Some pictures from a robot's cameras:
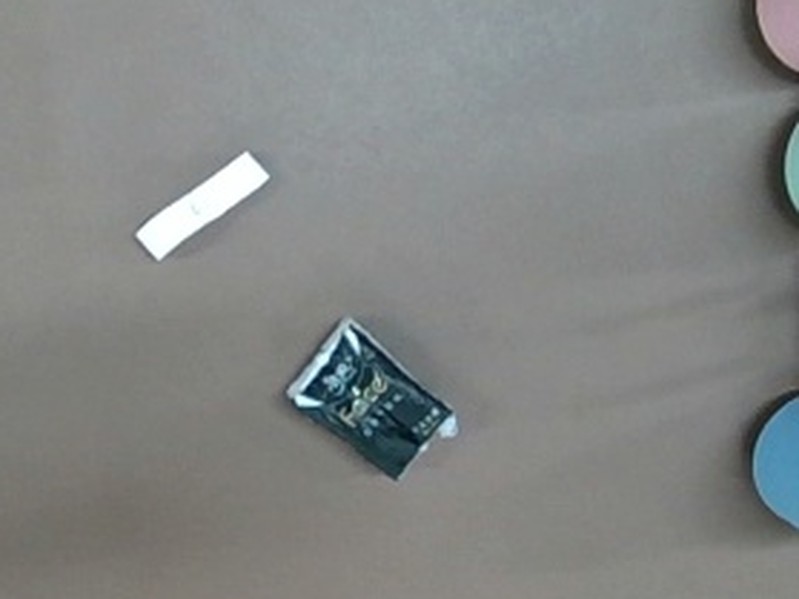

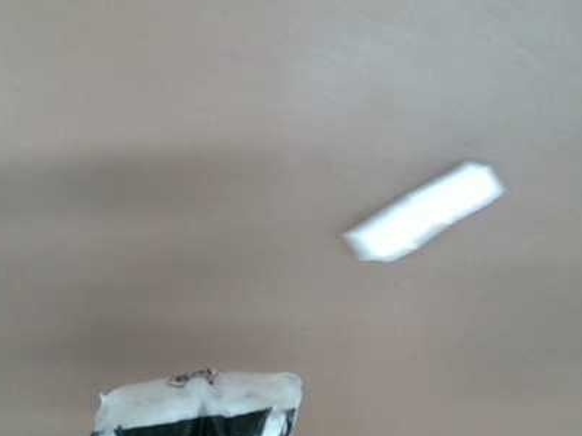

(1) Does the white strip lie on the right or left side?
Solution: right
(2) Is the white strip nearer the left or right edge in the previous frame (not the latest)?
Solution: left
